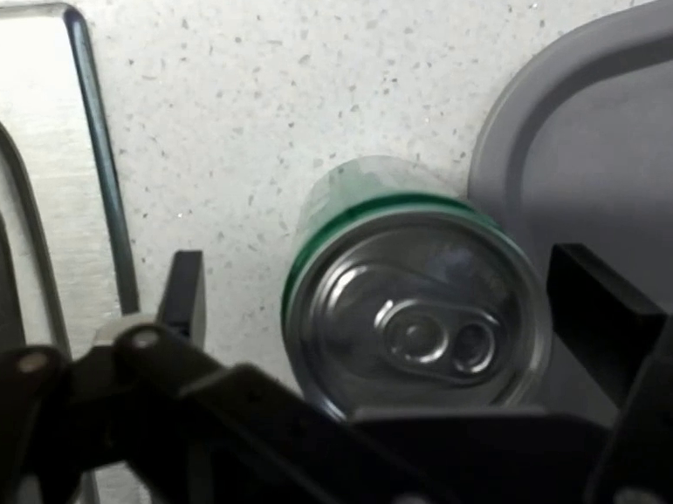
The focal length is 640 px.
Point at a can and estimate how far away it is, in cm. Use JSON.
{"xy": [419, 323], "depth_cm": 13.1}
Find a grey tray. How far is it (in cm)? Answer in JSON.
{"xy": [640, 162], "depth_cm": 21.8}
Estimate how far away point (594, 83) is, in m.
0.214
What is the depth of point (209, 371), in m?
0.102
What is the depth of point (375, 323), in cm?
13.2
